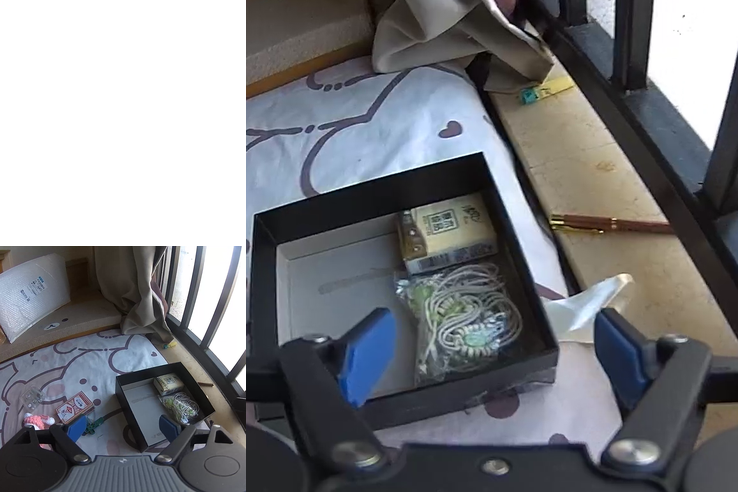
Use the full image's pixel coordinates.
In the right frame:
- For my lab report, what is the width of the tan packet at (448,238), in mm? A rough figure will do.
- About 75 mm.
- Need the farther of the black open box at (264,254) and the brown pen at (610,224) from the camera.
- The brown pen.
